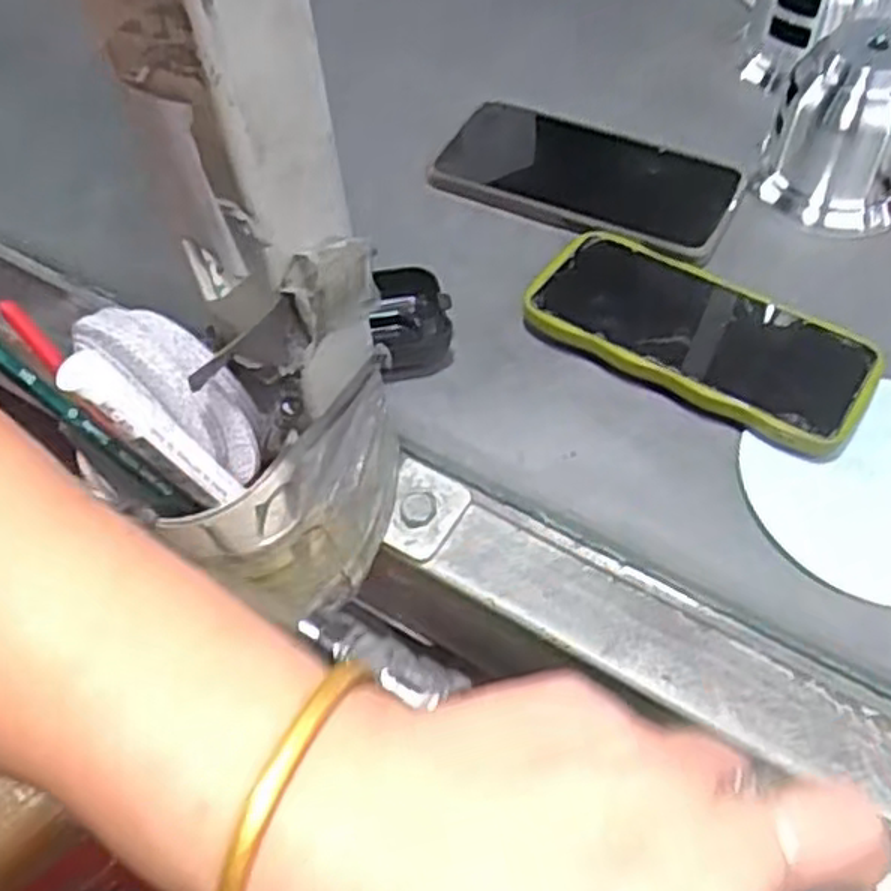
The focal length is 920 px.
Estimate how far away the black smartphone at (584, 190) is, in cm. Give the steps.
Edges: (448, 141), (727, 219)
True size across the view ≈ 16.0 cm
Apparent size = √((727 - 448)² + (219 - 141)²) = 290 px
Distance from the camera = focal length × true size / apparent size = 920 × 16.0 / 290 = 50.8 cm
